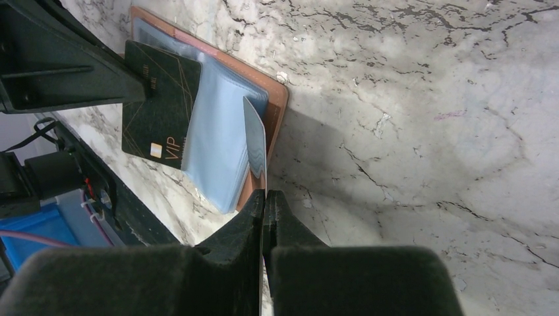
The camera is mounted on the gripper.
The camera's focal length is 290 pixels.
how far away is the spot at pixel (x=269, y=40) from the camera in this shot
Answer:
151 mm
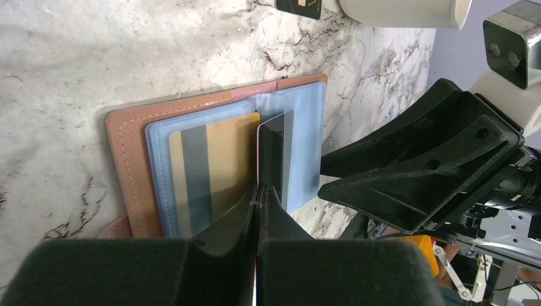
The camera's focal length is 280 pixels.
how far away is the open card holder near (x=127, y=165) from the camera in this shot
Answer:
104 mm
